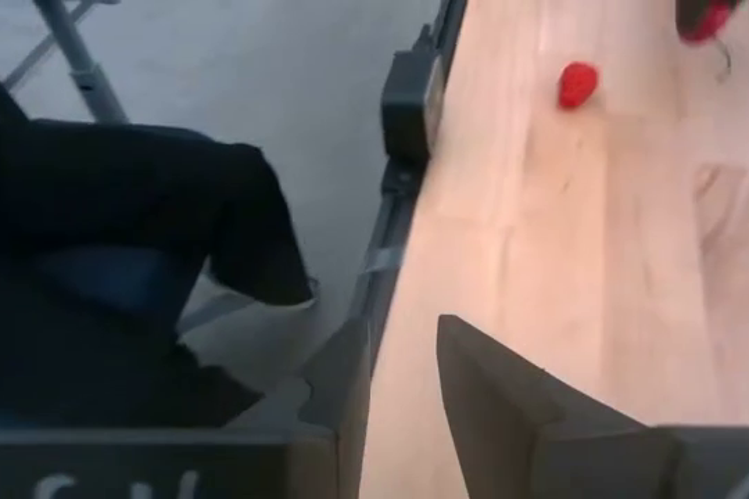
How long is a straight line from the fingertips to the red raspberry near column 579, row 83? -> 0.242 m
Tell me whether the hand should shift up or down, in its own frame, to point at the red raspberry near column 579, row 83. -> up
